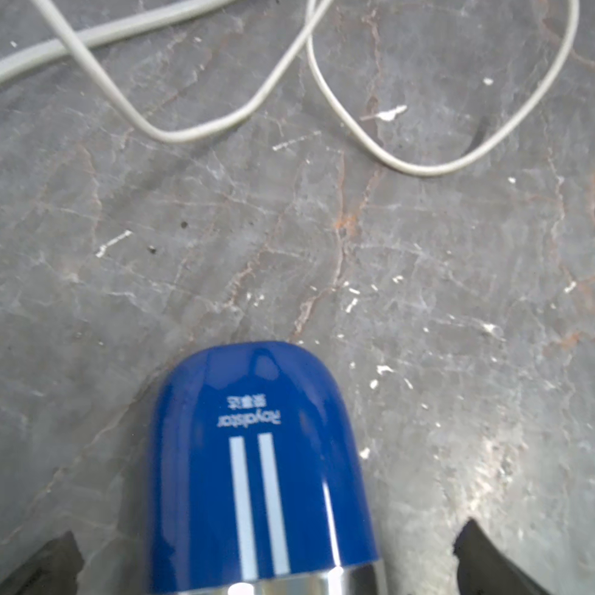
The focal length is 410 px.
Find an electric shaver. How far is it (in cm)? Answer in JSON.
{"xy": [261, 493], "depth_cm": 9.3}
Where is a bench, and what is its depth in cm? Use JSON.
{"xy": [569, 334], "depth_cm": 14.7}
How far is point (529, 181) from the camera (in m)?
0.174
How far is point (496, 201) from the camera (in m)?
0.170
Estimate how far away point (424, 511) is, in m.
0.123
